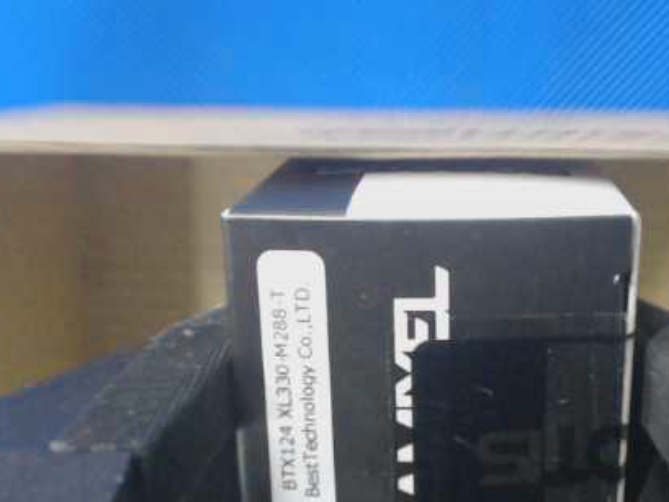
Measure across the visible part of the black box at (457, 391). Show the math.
True size ≈ 4.5 cm
Opposite edges: (236, 390), (629, 392)
Apparent size = √((629 − 236)² + (392 − 390)²) = 393 px
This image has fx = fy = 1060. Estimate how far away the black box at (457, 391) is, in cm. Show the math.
Depth = focal length × true size / apparent size = 1060 × 4.5 / 393 = 12.1 cm
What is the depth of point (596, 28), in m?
0.211
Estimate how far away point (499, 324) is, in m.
0.118
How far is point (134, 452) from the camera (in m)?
0.094
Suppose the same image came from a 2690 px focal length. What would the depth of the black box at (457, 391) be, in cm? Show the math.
Depth = focal length × true size / apparent size = 2690 × 4.5 / 393 = 30.8 cm
